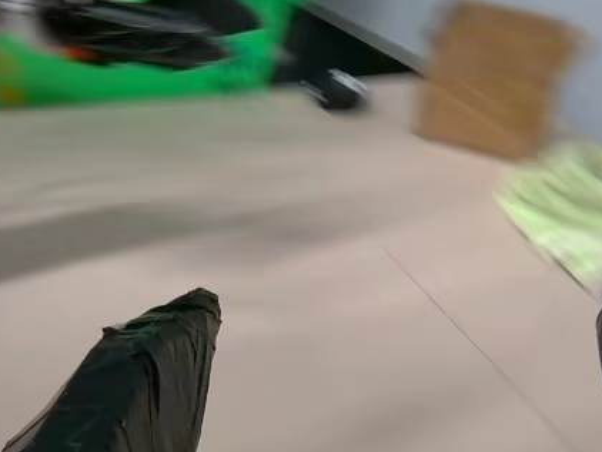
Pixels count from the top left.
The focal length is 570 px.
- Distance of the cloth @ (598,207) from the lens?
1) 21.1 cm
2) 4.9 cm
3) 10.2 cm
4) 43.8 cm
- 4) 43.8 cm
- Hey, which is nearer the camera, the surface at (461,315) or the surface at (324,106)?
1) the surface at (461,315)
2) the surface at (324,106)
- 1) the surface at (461,315)
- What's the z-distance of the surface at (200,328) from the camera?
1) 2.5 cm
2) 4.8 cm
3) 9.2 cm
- 3) 9.2 cm
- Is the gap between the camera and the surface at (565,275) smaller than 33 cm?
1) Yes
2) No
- 2) No
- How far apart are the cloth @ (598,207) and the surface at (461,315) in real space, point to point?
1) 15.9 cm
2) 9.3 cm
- 1) 15.9 cm
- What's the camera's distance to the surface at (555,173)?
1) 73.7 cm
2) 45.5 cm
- 2) 45.5 cm
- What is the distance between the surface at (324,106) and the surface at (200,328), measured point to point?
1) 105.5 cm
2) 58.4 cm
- 2) 58.4 cm
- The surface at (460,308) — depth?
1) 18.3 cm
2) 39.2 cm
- 2) 39.2 cm
